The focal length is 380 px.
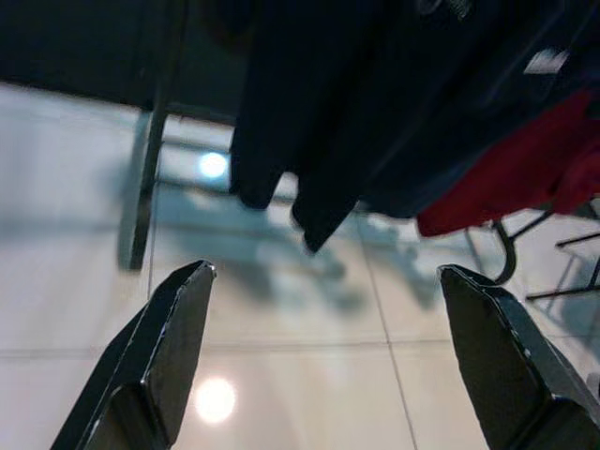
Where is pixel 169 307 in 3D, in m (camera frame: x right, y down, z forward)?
(-0.029, 0.017, 0.081)

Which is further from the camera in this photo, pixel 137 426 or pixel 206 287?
pixel 206 287

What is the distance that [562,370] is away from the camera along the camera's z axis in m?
0.068

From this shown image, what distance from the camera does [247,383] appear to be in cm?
76.9

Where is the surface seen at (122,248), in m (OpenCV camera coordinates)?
(-0.390, 0.047, 0.812)

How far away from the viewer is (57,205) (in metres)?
0.814

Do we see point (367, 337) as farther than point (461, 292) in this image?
Yes

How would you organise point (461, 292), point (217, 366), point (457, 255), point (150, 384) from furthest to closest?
point (457, 255), point (217, 366), point (461, 292), point (150, 384)

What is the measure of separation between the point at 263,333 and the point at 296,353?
8.4 cm

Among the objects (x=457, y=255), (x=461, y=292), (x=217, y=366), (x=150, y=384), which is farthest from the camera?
(x=457, y=255)

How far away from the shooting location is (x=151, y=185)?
74.6cm

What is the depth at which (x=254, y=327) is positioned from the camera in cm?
82.7

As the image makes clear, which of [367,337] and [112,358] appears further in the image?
[367,337]

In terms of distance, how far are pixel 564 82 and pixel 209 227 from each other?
2.386 feet

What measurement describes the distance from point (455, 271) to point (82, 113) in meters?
1.069

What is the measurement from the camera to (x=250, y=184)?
719mm

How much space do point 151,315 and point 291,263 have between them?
864 mm

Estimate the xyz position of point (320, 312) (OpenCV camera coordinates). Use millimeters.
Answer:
(36, 202, 899)

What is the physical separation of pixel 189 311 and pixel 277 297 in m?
0.803

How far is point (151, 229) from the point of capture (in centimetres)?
85.9

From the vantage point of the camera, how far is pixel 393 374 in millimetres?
884

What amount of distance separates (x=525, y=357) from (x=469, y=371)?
2.4 centimetres

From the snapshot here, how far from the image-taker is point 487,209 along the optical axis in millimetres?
863
